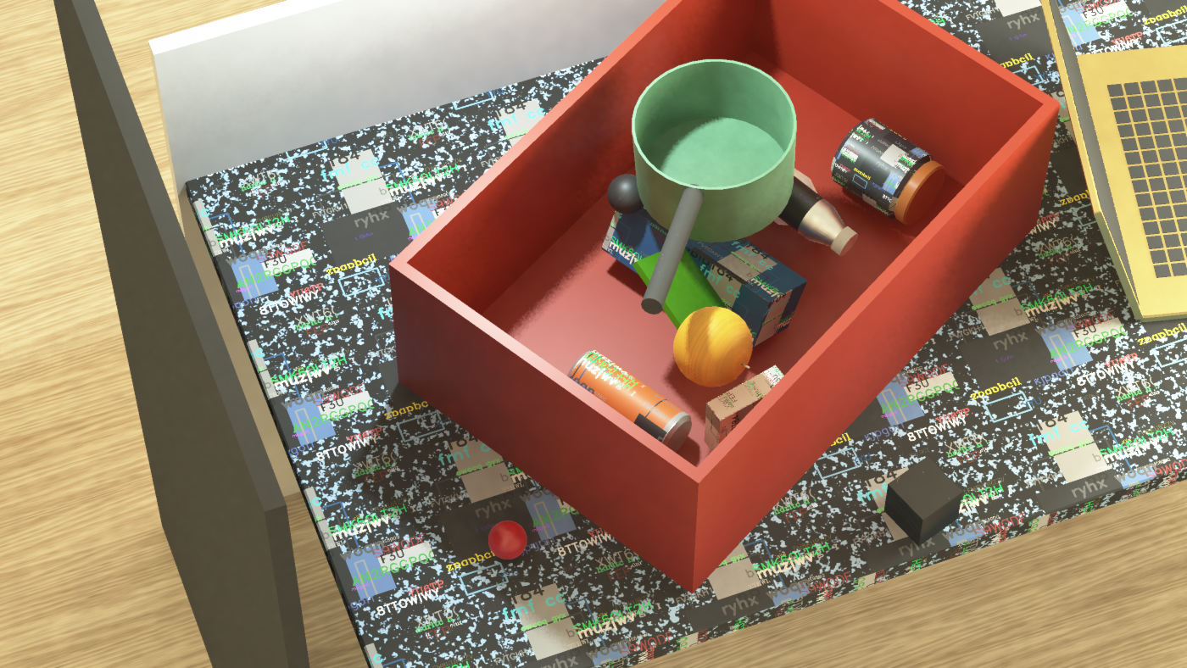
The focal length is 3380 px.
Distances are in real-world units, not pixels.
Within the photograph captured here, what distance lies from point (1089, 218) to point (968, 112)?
0.199 metres

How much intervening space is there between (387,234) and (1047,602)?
3.525 feet

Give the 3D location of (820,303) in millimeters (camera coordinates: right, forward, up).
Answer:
(244, 3631, 33)

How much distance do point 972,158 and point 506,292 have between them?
0.526 meters

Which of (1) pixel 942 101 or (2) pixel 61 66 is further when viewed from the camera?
(2) pixel 61 66

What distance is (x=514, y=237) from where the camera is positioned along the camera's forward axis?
357.7cm

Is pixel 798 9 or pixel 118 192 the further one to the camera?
pixel 798 9

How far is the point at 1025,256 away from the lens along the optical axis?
3669mm

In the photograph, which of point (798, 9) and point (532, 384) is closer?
point (532, 384)

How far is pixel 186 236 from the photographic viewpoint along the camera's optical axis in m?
3.803

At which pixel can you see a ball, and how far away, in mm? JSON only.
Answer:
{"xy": [625, 194], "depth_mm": 3550}

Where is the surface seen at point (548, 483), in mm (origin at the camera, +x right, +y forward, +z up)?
(-47, 3494, -155)

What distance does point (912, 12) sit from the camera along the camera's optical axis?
3.574 meters

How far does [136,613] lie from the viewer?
166.80 inches

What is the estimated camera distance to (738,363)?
342.4 cm

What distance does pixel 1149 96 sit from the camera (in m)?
3.773

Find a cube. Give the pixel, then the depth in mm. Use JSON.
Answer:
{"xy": [922, 501], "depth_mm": 3436}

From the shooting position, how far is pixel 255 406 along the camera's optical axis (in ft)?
13.571

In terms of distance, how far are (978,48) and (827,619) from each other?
80.7cm
